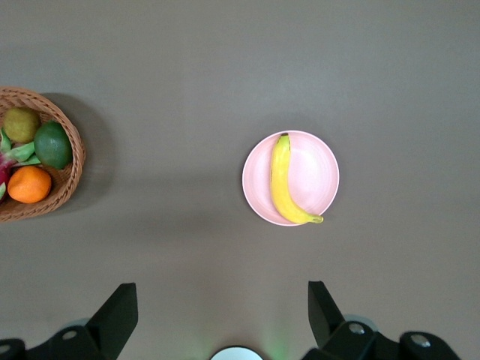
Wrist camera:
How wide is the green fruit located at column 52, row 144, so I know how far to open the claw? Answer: 6.3 cm.
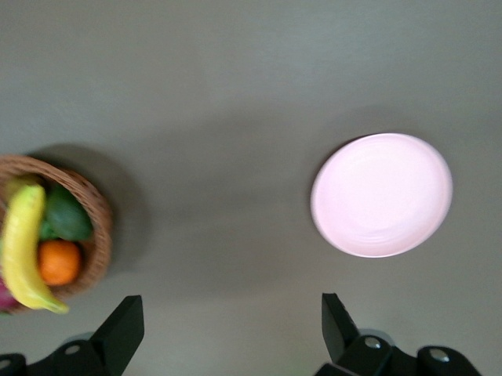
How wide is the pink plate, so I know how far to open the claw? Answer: 20.6 cm.
